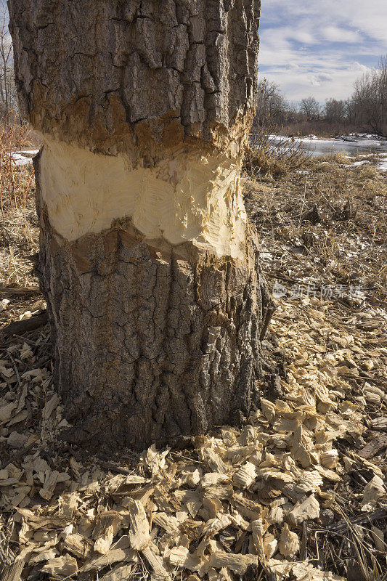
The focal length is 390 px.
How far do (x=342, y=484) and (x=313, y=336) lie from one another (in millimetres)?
914

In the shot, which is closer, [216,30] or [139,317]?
[216,30]

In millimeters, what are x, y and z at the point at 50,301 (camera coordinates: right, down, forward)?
(-645, 47, 1748)

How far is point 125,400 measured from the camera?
5.13 ft

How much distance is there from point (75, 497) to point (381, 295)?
2.51 m

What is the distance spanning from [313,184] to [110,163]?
15.4ft

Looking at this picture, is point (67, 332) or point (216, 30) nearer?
point (216, 30)

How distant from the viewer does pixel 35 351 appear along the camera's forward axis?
2.04 metres

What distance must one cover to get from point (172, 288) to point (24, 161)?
22.0ft

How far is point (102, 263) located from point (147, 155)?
41 centimetres

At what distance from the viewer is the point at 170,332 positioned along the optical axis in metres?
1.49

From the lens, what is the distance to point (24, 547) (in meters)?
1.29

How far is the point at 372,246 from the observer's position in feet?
12.3

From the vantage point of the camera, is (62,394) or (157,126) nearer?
(157,126)

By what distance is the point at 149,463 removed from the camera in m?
1.55

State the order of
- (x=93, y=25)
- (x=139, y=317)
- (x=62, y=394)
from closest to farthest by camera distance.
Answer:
(x=93, y=25)
(x=139, y=317)
(x=62, y=394)

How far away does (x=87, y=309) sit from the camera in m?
1.48

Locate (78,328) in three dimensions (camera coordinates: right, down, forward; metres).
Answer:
(-0.46, 0.15, 1.55)

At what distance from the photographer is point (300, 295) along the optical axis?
279 centimetres

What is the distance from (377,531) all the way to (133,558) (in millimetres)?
855

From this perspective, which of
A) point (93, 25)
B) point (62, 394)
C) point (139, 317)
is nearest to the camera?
point (93, 25)

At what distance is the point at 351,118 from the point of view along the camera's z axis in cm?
3297

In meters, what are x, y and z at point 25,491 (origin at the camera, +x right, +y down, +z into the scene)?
(-0.63, 0.75, 1.45)
